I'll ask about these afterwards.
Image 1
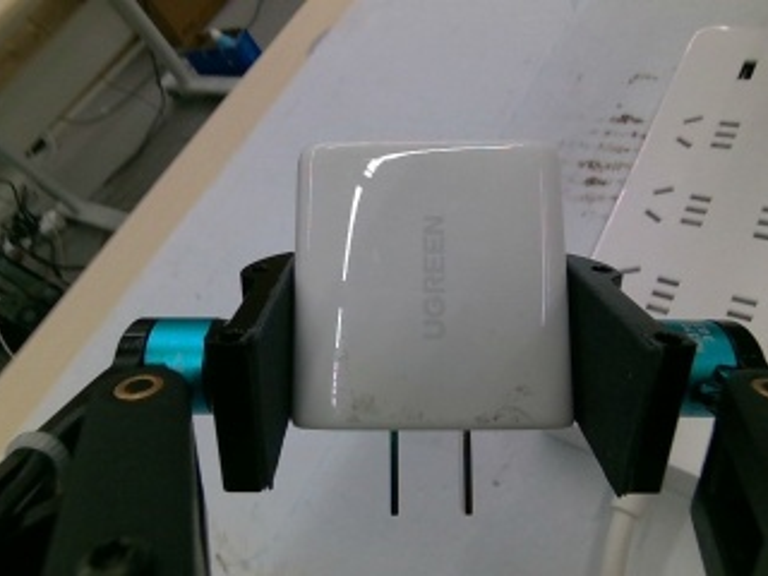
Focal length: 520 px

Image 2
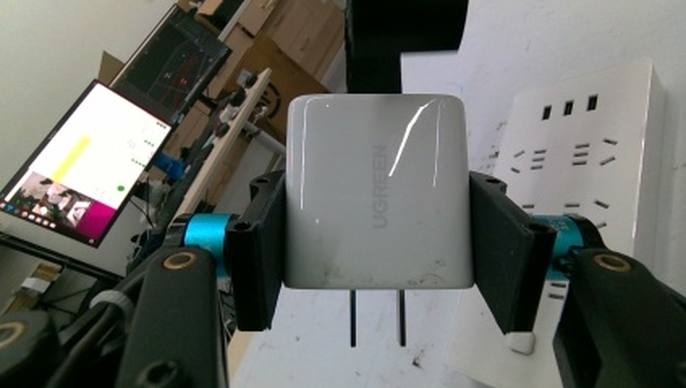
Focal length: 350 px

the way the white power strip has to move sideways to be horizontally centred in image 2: left.
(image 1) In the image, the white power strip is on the right.
